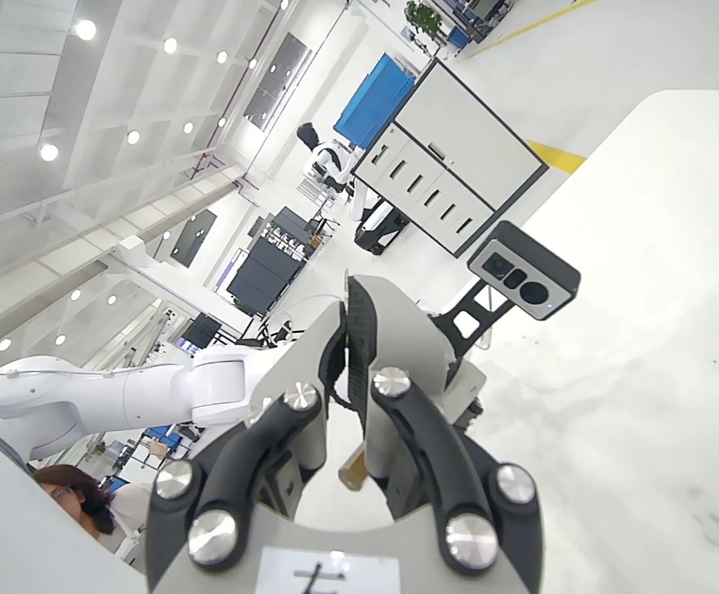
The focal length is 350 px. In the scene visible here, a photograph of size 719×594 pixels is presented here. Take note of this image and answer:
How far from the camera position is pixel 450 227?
2297 millimetres

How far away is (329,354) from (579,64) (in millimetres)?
3427

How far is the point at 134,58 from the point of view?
148.14 inches

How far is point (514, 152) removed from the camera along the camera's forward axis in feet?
6.847

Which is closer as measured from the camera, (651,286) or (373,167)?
(651,286)

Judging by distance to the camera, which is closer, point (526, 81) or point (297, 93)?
point (526, 81)

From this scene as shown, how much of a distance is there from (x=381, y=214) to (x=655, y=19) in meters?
2.428

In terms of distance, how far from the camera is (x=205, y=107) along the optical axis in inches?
223.79

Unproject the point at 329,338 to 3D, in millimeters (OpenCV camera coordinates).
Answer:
(-8, 13, 109)

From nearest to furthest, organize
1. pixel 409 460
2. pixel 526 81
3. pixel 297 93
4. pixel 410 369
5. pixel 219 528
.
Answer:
pixel 219 528
pixel 409 460
pixel 410 369
pixel 526 81
pixel 297 93

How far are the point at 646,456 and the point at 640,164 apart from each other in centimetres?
35.9

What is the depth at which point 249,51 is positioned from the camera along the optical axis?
5.971m

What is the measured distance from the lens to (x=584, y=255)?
44.2 centimetres

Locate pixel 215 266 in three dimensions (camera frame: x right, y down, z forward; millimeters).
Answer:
(-2588, -564, 6295)

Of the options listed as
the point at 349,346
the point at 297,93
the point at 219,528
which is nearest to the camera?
the point at 219,528

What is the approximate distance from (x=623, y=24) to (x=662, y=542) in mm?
3314

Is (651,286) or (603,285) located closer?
(651,286)

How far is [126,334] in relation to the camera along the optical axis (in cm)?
562.1

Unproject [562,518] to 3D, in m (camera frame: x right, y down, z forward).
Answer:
(0.170, 0.184, 0.292)

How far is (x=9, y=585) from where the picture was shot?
270 mm

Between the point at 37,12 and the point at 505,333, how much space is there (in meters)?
4.291

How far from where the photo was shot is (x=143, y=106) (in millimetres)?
4389

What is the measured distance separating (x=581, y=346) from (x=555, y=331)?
0.043 m
